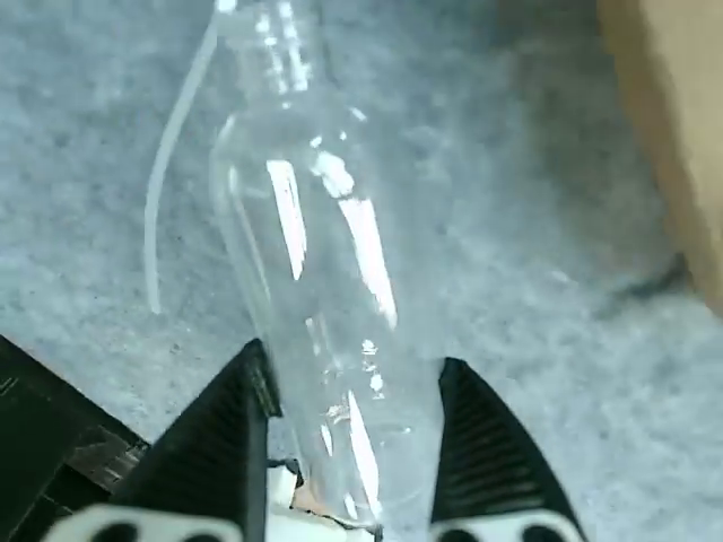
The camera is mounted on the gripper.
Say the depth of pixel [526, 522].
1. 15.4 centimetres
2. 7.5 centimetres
2
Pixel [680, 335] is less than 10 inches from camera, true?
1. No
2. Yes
2
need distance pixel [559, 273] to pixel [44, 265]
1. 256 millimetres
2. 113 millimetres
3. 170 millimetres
3
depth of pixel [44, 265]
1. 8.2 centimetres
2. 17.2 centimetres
2
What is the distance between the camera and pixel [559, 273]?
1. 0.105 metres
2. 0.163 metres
2
